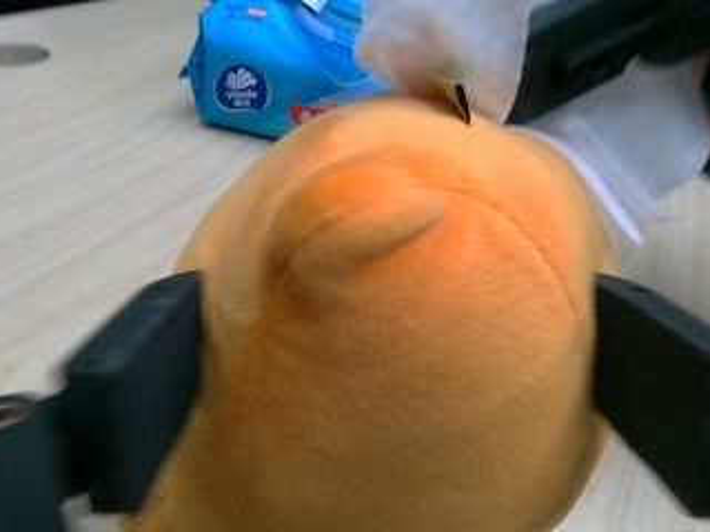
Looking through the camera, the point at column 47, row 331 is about 0.178 metres away.
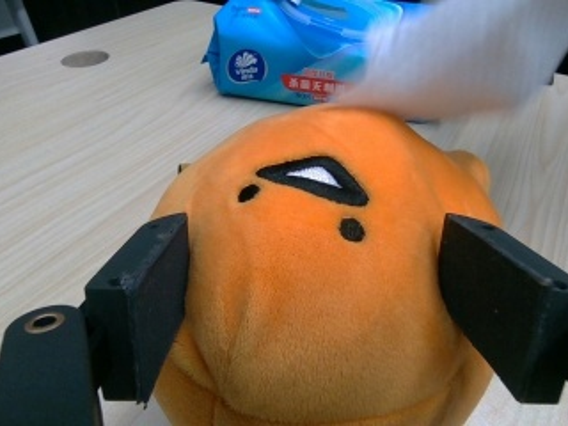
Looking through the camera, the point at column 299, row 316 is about 0.080 metres away.
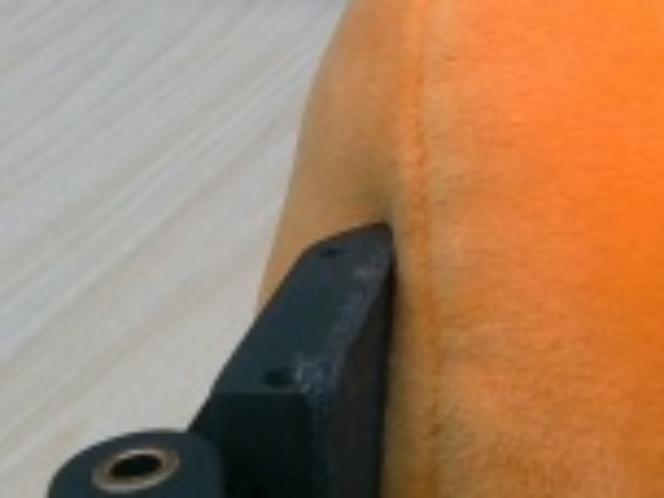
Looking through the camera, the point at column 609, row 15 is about 0.086 metres away.
